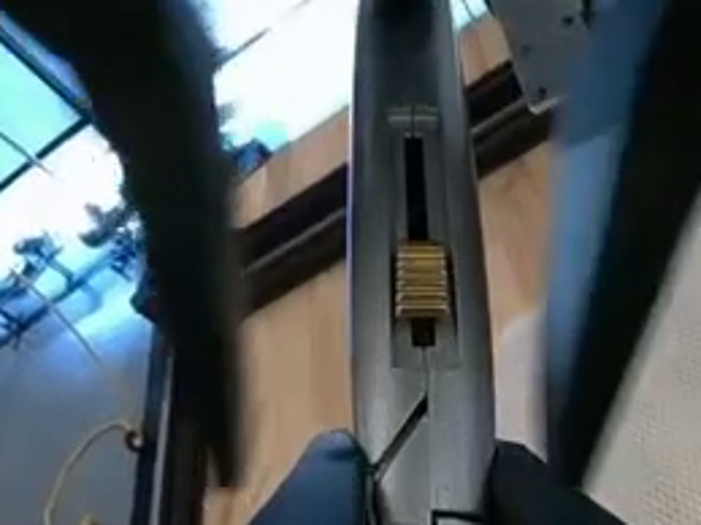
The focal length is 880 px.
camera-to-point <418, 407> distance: 10.1 cm
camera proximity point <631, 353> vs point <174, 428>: point <631, 353>
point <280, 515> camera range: 7.9 cm
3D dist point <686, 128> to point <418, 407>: 4.9 cm
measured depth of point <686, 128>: 11.2 cm
